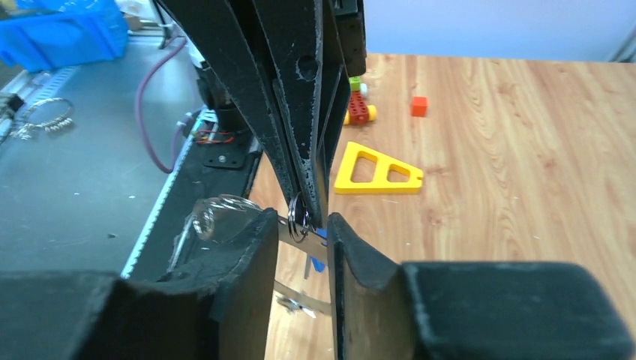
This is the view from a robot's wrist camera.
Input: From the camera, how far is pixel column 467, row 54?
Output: Approximately 73.1 centimetres
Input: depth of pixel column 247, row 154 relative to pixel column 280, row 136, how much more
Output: Approximately 41.0 centimetres
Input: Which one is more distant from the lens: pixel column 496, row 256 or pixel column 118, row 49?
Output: Pixel column 118, row 49
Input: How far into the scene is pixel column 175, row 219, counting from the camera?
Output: Approximately 47.3 centimetres
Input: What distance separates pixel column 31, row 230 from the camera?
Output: Approximately 47.4 centimetres
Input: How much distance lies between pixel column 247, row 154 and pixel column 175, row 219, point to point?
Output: Approximately 15.2 centimetres
